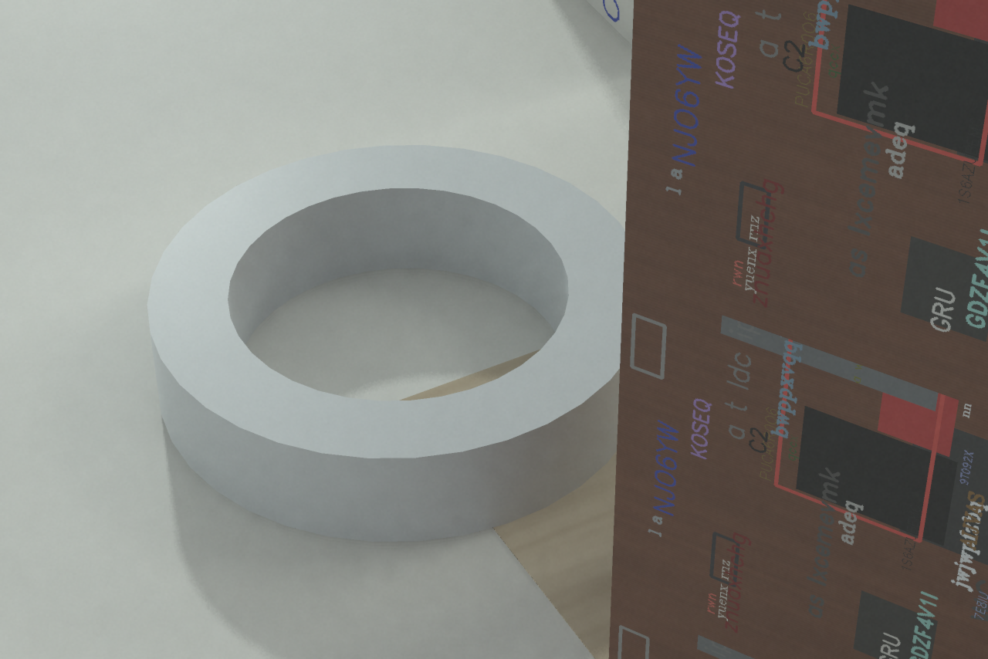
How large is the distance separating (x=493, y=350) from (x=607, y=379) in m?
0.05

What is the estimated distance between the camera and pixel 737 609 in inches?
16.20

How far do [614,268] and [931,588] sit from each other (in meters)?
0.14

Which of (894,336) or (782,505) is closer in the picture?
(894,336)

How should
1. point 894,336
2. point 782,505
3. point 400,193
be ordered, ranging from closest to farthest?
1. point 894,336
2. point 782,505
3. point 400,193

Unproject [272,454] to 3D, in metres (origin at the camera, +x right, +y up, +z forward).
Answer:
(-0.046, -0.026, 0.467)

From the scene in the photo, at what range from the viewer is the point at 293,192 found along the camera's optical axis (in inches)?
20.88

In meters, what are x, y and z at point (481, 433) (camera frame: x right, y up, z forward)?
(-0.003, -0.021, 0.465)

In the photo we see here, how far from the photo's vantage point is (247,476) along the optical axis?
0.47 meters

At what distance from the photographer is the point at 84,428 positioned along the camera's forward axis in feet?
1.65

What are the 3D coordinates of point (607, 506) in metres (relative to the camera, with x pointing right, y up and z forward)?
(0.024, -0.038, 0.482)

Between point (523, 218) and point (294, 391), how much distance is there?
0.08m

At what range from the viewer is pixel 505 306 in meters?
0.54

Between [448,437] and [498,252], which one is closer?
[448,437]

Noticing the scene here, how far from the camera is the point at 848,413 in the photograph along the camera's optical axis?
14.54 inches

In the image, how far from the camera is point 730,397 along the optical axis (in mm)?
382

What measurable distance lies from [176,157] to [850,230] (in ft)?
0.90

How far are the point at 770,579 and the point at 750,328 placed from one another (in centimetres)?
5.5

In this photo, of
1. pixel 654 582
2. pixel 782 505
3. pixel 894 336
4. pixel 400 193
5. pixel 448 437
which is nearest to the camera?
pixel 894 336

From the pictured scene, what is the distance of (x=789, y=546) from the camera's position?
395mm

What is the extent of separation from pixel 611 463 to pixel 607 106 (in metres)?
0.14

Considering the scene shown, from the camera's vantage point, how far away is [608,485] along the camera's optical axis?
48.7cm
